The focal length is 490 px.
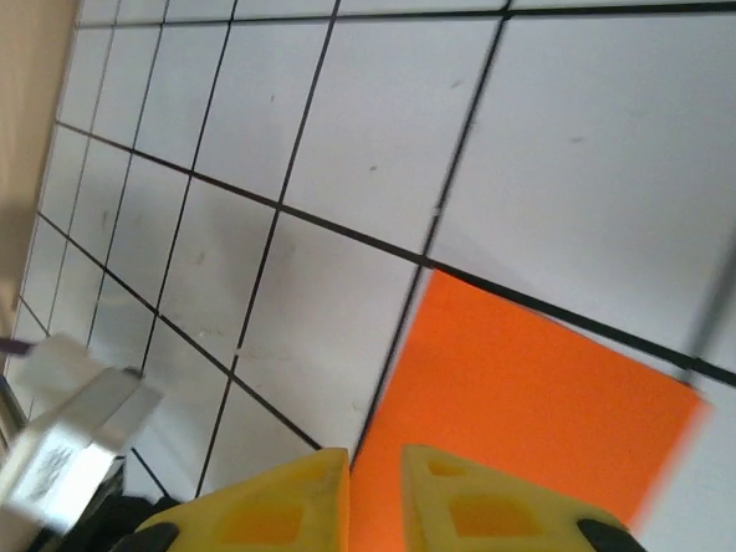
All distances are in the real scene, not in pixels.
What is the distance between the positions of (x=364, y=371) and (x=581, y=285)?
99 mm

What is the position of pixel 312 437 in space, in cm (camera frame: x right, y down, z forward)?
(-2.7, 7.7, 23.4)

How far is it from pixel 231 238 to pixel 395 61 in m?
0.139

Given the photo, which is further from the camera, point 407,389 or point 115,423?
point 407,389

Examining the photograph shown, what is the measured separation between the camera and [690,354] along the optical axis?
0.462 feet

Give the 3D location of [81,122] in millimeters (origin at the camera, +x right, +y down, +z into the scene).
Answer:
(-280, -150, 476)

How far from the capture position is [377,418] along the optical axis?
0.689ft

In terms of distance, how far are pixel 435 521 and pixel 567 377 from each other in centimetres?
11.4

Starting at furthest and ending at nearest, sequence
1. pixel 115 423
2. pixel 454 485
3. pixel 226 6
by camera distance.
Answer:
1. pixel 226 6
2. pixel 115 423
3. pixel 454 485

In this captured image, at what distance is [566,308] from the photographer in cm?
16.5

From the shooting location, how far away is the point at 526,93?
182 mm

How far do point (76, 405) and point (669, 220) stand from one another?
0.644 ft

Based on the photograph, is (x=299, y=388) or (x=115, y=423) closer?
(x=115, y=423)

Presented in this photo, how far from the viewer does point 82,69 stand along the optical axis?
490 mm

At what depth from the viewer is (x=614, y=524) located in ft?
0.202

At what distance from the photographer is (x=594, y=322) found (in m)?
0.158

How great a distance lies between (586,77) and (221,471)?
26.3 centimetres

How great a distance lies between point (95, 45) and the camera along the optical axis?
0.473 m

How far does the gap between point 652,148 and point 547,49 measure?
54 mm

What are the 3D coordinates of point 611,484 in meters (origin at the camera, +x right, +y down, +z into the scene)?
(0.075, 0.064, 0.150)

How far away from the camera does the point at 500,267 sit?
181mm

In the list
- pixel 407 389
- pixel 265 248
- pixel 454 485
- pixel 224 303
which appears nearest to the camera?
pixel 454 485

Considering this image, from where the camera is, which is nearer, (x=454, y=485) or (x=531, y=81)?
(x=454, y=485)
